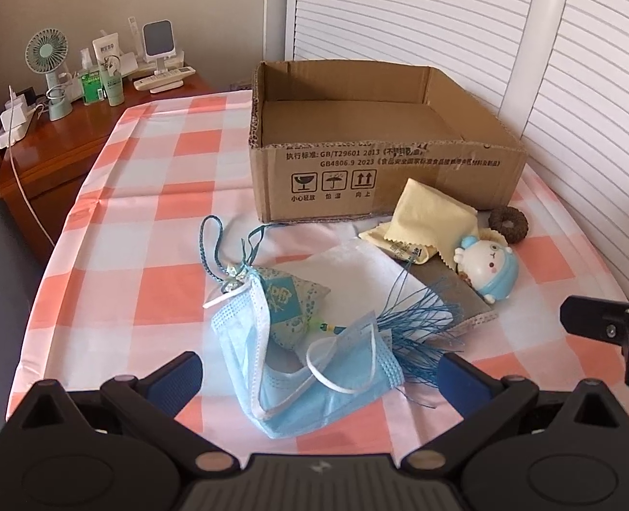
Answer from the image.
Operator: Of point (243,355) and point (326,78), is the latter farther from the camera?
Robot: yes
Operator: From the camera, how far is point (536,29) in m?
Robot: approx. 0.362 m
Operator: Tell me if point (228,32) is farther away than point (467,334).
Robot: yes
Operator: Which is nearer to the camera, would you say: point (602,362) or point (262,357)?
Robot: point (262,357)
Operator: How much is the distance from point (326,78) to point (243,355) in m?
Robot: approx. 0.399 m
